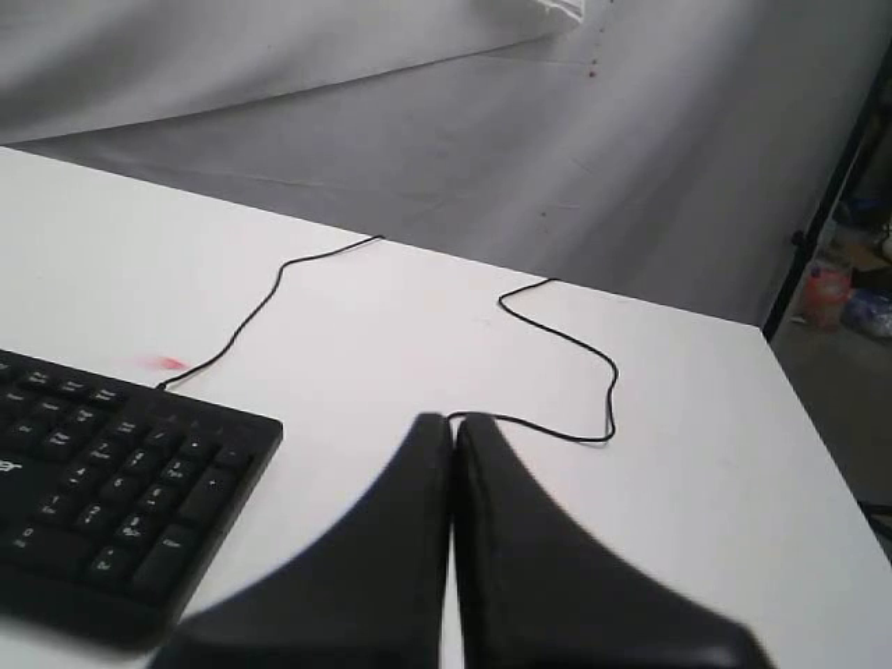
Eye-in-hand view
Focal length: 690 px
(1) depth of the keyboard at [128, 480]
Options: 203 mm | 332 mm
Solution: 332 mm
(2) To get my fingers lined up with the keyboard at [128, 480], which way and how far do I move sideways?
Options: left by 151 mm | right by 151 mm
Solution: left by 151 mm
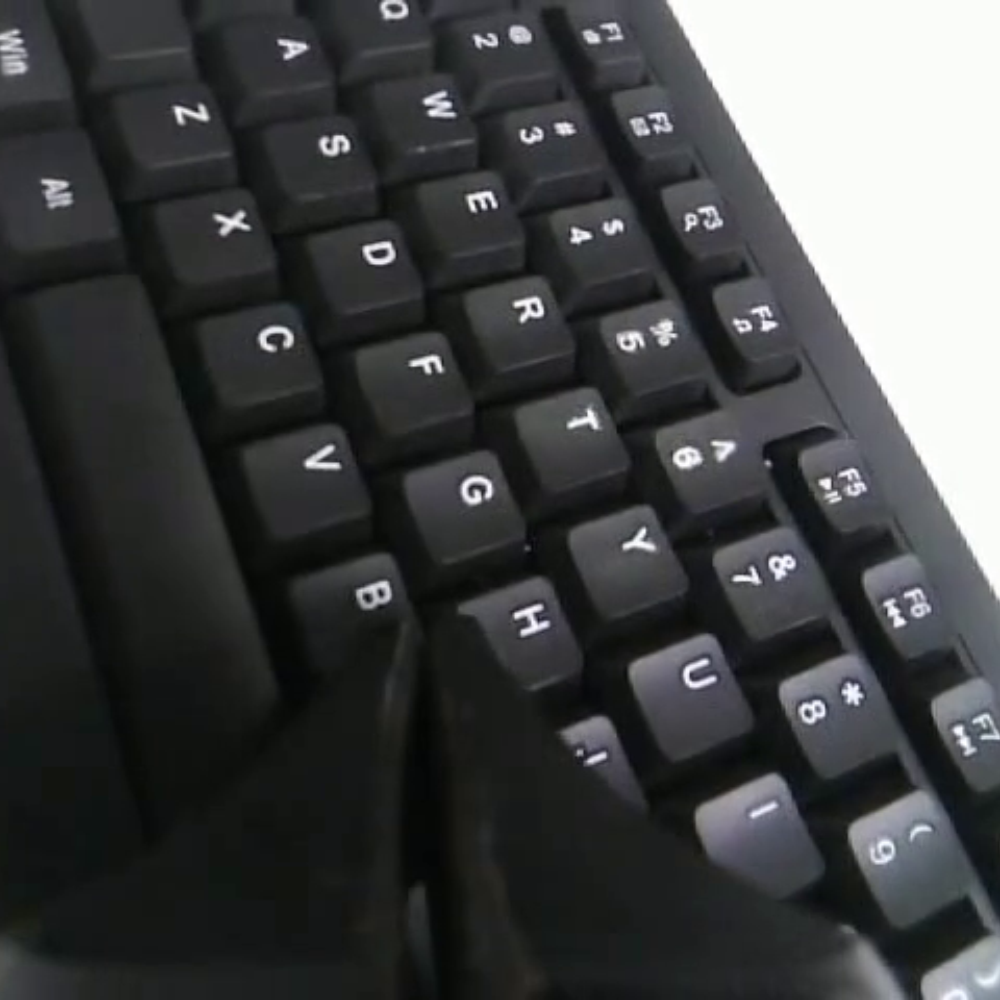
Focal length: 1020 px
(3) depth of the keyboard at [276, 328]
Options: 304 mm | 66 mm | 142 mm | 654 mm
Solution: 142 mm
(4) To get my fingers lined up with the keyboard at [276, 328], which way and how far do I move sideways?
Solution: Left by 19 mm
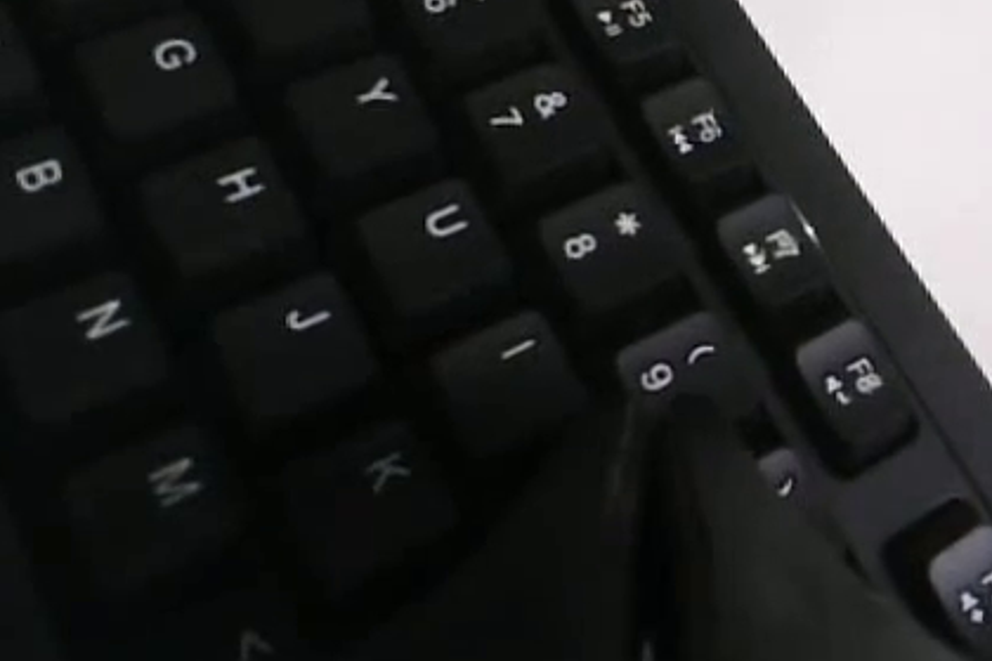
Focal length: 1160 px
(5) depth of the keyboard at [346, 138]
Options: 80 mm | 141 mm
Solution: 141 mm
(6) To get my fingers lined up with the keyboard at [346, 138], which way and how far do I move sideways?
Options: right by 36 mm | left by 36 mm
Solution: left by 36 mm
